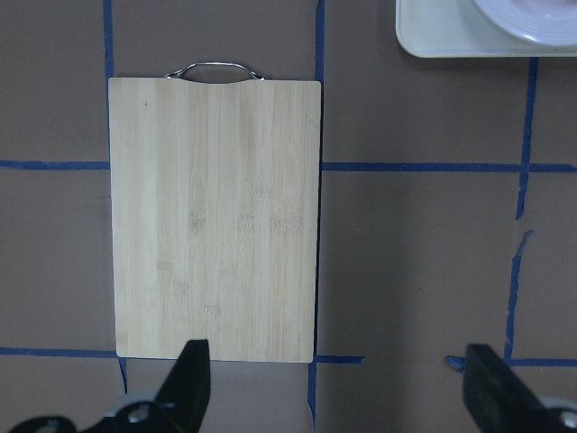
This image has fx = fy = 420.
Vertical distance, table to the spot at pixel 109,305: 0.0 centimeters
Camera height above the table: 49.3 centimeters
